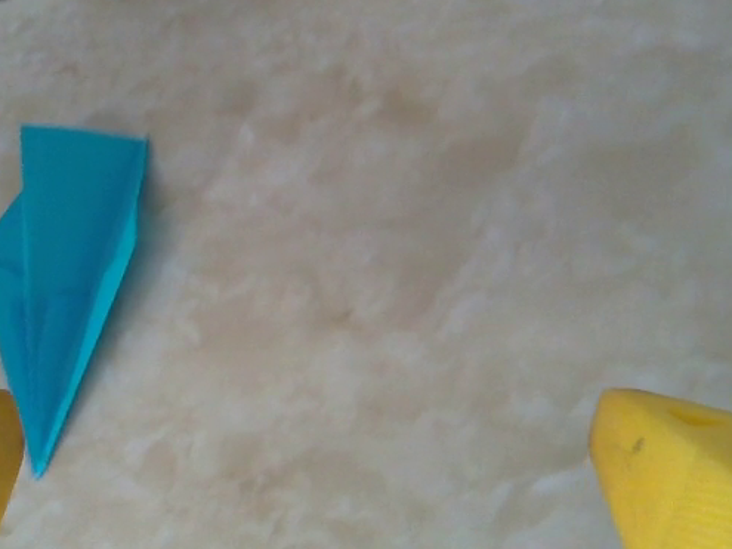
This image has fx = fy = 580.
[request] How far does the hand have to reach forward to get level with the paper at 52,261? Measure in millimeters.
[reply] I'd say 215 mm.
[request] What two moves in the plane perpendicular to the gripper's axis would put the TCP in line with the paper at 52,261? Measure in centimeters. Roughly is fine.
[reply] Move the gripper 14 cm left and 10 cm down.
